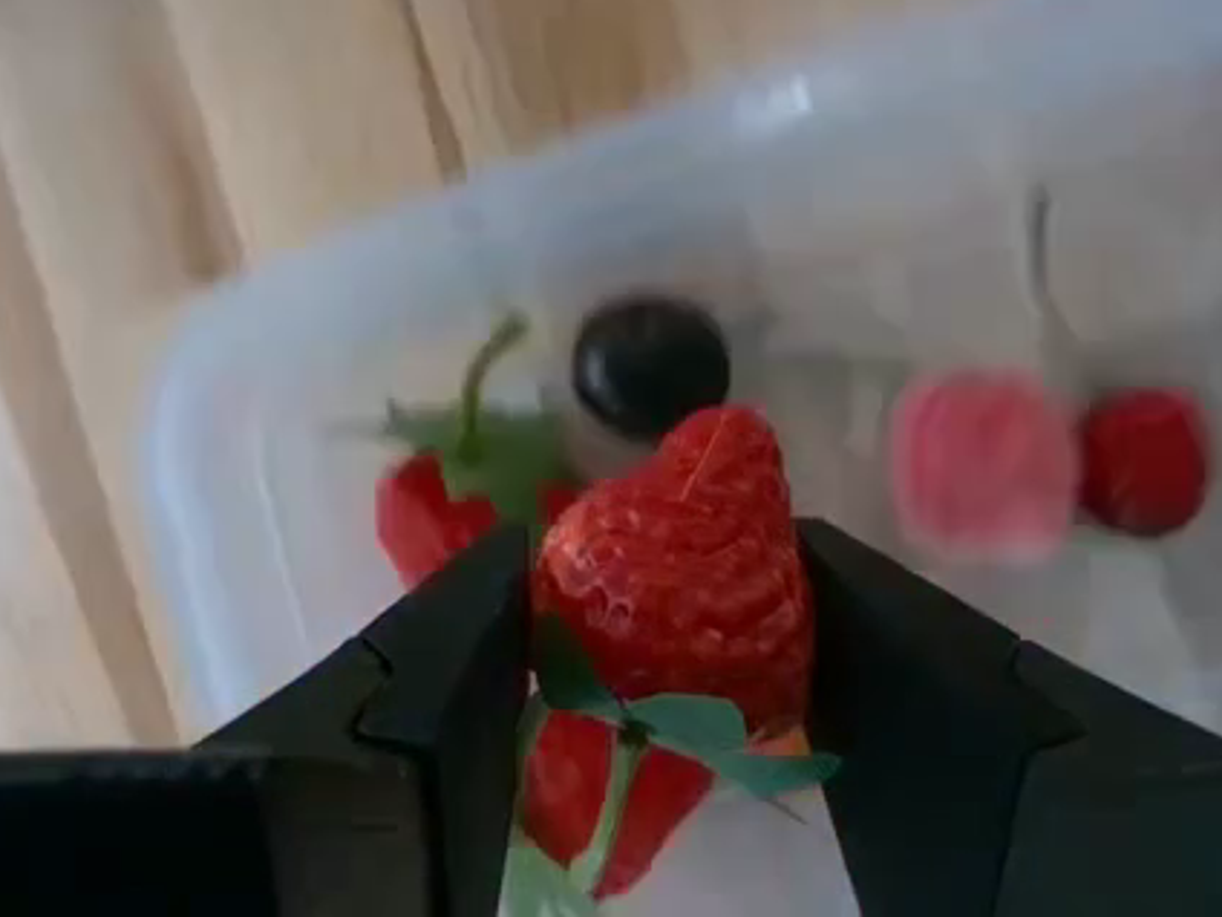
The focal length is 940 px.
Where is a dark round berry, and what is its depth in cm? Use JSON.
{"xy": [649, 361], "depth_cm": 15.7}
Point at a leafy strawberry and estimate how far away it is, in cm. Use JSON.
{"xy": [430, 503], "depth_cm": 15.7}
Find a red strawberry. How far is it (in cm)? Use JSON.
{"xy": [667, 557], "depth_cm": 9.0}
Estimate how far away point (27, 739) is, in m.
0.19
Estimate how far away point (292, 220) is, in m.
0.18
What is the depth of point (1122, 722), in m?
0.06
